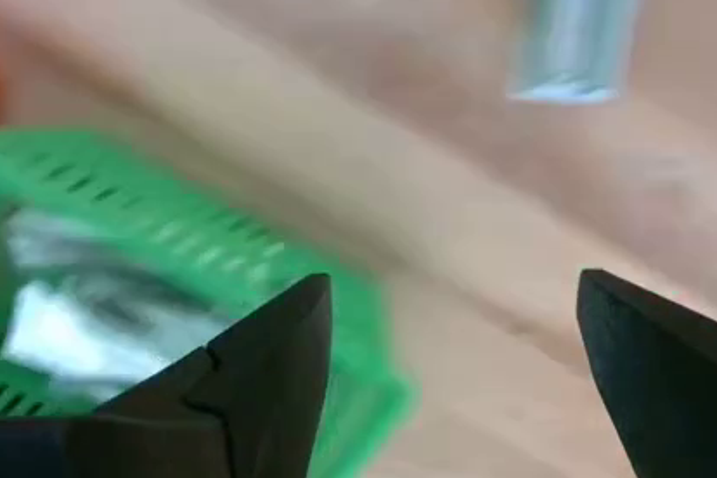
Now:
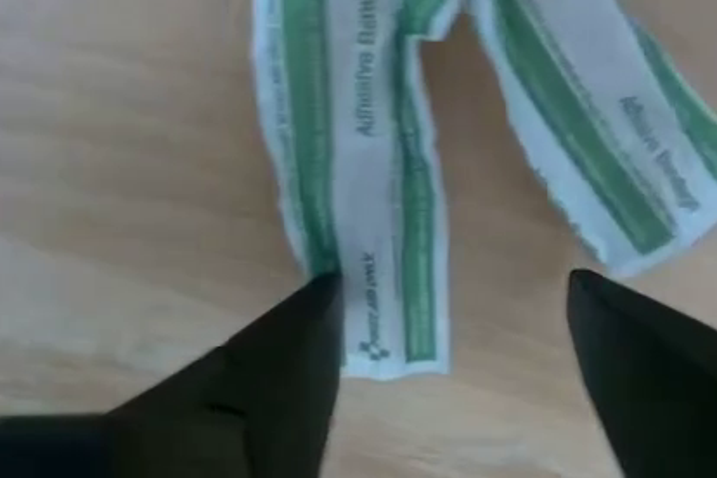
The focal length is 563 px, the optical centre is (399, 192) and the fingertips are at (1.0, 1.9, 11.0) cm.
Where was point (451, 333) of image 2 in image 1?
[632, 48]
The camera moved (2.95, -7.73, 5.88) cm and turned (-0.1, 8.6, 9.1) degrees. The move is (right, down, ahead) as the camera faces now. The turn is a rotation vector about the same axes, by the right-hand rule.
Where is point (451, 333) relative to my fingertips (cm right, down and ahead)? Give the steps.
Match in image 1: (632, 48)
Lens distortion: small
Corrected for the turn = (632, 48) rotated by (0.1, -8.6, -9.1) degrees = (514, 27)
Shift in y = 27 - 333 = -306 px
Pixels from centre = 27 - 192 = -165 px
Depth = (focal length × move down - pixels from centre × move ahead) / shift = (563 × (-7.73) - (-165) × 5.88) / (-306) = (-4351.99 - (-970.2)) / (-306) = -3381.79 / (-306) = 11.1 cm
Right of the camera = (x - centre x) × depth / focal length = (451 - 399) × 11.1 / 563 = 1.0 cm
Down from the camera = (y - centre y) × depth / focal length = (333 - 192) × 11.1 / 563 = 2.8 cm
Offset = (right, down, depth) - fingertips = (1.0, 2.8, 11.1) - (1.0, 1.9, 11.0) = (0.0, 0.9, 0.1) cm
Between the fingers? yes
